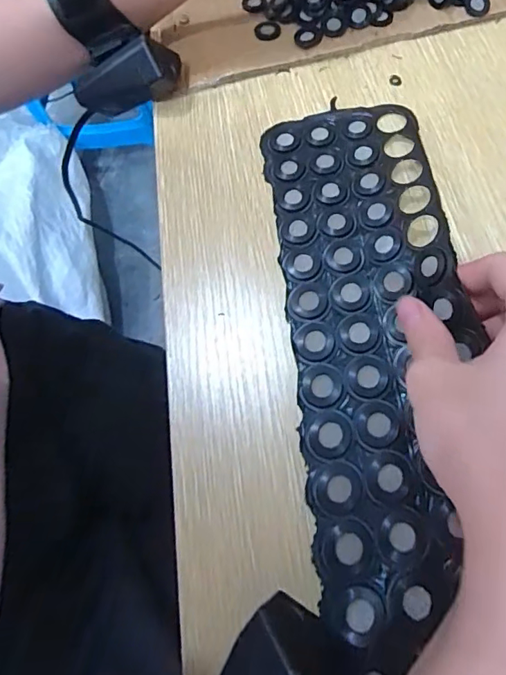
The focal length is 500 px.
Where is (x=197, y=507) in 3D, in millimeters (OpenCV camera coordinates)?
(-20, 70, 251)

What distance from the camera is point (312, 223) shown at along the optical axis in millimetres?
275

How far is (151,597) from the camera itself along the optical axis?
0.387 m

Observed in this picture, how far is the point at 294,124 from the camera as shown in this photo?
302mm

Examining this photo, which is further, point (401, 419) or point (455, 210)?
point (455, 210)

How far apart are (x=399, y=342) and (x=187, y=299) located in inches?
4.57

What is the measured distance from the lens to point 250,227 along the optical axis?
11.34 inches

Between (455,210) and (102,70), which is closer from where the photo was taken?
(455,210)

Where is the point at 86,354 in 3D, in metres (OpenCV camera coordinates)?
(-0.133, 0.004, 0.470)

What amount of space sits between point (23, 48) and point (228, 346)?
240 millimetres

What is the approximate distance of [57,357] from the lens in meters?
0.466

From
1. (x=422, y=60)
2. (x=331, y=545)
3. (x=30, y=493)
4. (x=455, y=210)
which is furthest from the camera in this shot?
(x=30, y=493)

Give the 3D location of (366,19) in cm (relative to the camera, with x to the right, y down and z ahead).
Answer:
(8.1, -23.0, 31.0)

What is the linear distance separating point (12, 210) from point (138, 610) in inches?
34.07

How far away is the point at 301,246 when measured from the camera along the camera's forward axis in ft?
0.897

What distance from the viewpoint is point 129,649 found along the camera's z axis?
1.224 feet

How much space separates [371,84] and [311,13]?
7.6 centimetres

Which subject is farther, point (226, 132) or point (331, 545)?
point (226, 132)

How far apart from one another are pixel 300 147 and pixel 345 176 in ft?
0.127

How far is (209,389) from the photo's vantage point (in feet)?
0.872

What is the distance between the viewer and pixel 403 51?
1.002 ft

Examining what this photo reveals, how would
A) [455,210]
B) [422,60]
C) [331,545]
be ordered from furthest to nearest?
[422,60] → [455,210] → [331,545]

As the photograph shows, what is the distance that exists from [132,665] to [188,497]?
17.0 centimetres
